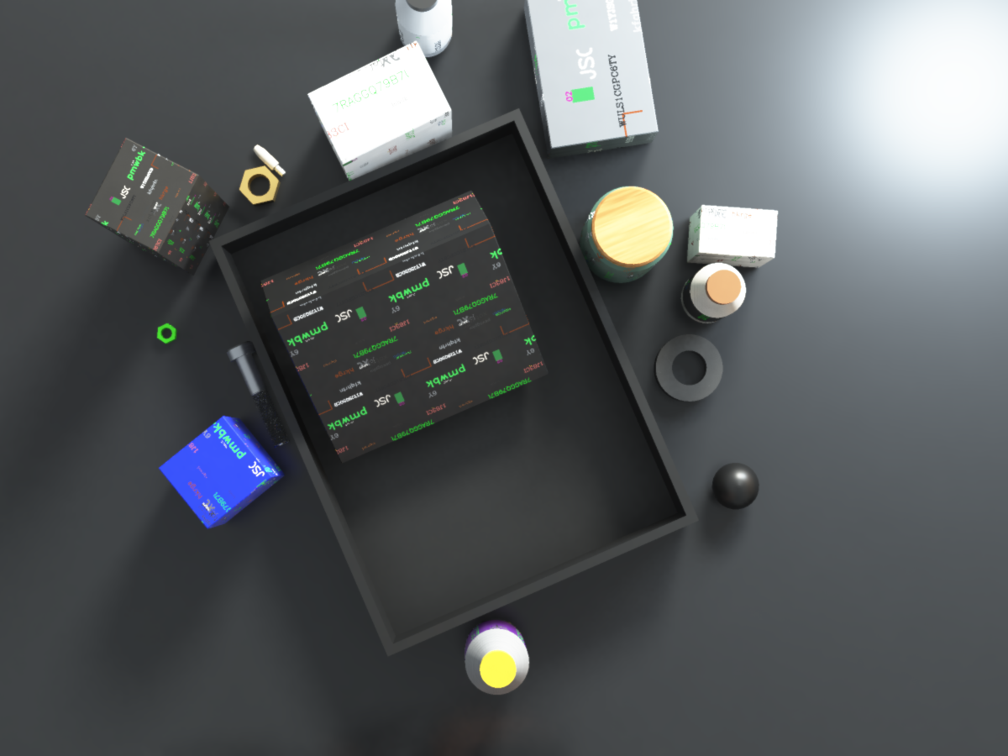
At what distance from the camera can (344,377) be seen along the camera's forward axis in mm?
1681

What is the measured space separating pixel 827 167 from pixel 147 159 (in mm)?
634

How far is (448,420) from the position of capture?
178.4 centimetres

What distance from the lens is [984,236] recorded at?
1.804 m

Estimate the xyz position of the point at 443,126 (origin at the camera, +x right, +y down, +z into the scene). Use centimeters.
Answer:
(-5.3, -22.0, 169.1)

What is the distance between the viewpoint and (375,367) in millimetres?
1684

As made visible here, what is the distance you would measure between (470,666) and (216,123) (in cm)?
55.6

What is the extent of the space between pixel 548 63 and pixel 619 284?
0.215m

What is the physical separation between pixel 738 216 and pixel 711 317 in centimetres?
9.4

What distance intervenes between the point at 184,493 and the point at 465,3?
20.76 inches

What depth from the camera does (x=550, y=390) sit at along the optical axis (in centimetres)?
178.7

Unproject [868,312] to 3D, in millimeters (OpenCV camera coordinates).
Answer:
(340, -61, 1799)

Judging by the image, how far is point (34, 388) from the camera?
1781 mm

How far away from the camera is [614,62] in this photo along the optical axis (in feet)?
5.709

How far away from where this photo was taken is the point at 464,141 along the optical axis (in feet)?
5.649

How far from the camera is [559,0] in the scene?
1.741 meters

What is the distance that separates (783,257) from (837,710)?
0.422 meters

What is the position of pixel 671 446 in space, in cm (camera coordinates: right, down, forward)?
(15.5, 6.3, 179.0)
